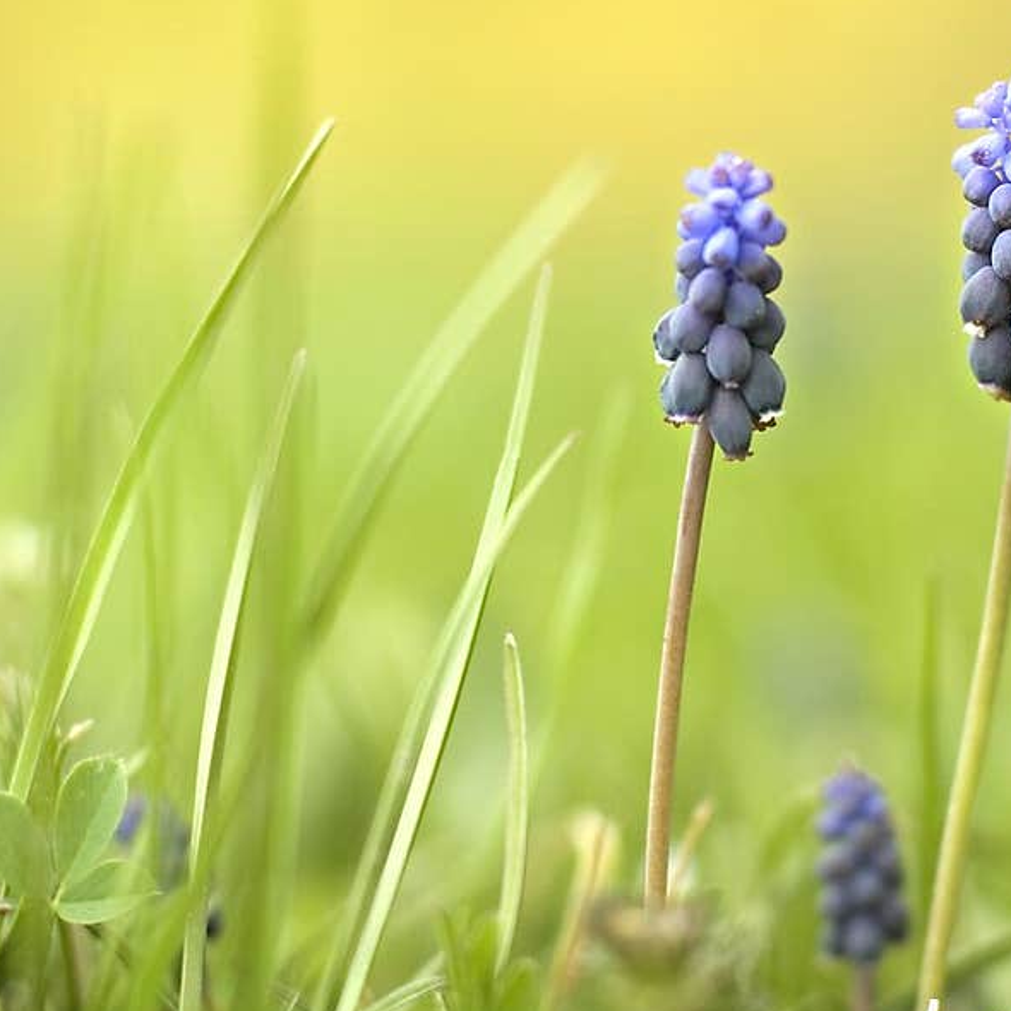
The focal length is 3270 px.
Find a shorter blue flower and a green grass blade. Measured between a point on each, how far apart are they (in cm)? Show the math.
Shorter blue flower: pixel (725, 307), depth ~ 34.4 cm
Green grass blade: pixel (420, 751), depth ~ 36.0 cm
Difference across the image ~ 5.8 cm
Depth difference = 36.0 - 34.4 = 1.6 cm
Total distance = sqrt(difference across the image**2 + depth difference**2) = sqrt(5.8**2 + 1.6**2) = 6.0 cm
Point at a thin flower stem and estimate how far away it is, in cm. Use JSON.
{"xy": [674, 689], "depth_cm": 34.4}
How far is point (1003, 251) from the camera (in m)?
0.35
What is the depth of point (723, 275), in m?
0.34
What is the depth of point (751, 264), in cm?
34.3
